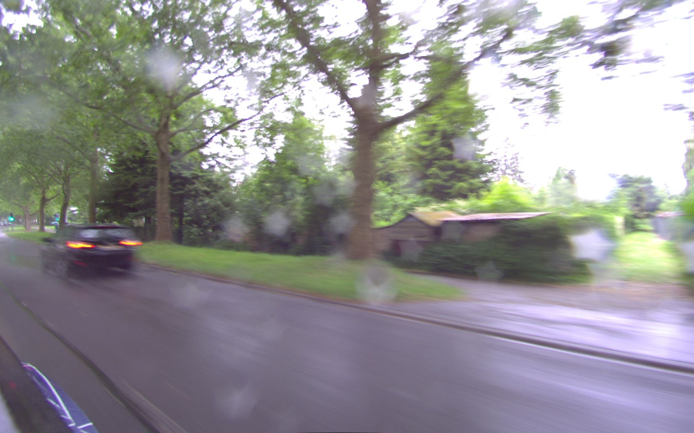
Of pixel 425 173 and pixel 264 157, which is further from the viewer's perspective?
pixel 425 173

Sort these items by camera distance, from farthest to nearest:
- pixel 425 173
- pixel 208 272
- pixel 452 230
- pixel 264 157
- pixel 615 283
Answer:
1. pixel 425 173
2. pixel 264 157
3. pixel 452 230
4. pixel 615 283
5. pixel 208 272

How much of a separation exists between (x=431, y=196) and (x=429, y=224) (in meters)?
17.1

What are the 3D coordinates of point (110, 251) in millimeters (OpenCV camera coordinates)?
(-5676, 863, 8857)

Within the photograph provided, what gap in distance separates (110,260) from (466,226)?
12689 millimetres

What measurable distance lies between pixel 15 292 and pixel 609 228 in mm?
18773

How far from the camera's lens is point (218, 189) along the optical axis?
32210 mm

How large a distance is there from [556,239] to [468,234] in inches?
138

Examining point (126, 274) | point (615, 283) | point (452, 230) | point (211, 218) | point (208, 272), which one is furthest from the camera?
point (211, 218)

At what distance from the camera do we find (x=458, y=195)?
28.9 meters

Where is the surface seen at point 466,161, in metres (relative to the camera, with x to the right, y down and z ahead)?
(10.64, -4.43, 30.72)

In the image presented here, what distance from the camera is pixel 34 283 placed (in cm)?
919

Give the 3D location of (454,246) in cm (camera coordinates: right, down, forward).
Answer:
(446, 122, 1431)

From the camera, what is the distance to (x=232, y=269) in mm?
9889

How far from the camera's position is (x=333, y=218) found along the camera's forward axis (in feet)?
62.3

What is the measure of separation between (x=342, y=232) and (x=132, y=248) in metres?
10.1

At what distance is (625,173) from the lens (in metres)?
41.2

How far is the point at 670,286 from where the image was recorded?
36.6ft

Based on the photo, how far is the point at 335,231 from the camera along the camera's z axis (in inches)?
680

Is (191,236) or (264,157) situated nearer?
(264,157)

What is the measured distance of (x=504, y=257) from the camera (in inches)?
500

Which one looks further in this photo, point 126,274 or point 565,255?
point 565,255

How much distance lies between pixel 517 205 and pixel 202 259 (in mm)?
15221
